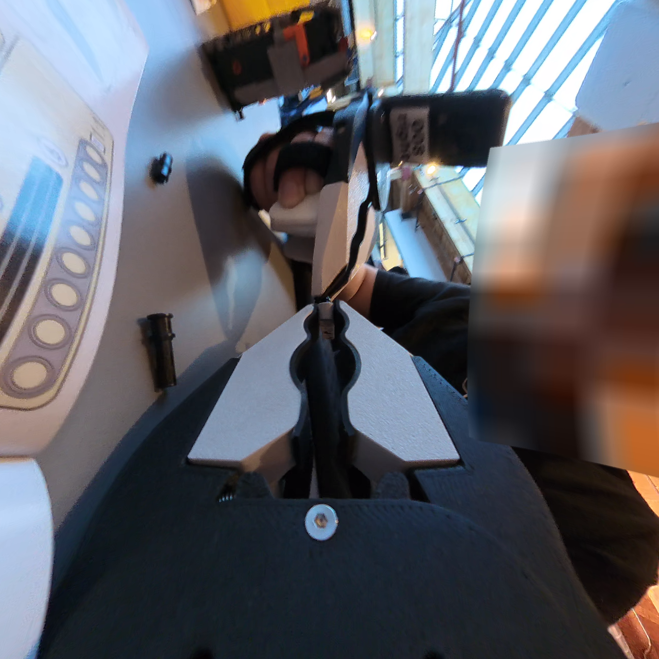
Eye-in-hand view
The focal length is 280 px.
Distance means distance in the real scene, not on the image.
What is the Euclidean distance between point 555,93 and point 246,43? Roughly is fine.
5.99 m
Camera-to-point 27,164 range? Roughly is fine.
0.06 m
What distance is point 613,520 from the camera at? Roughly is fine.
0.29 m
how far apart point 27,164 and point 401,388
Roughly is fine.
0.10 m
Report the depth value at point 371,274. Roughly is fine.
0.48 m
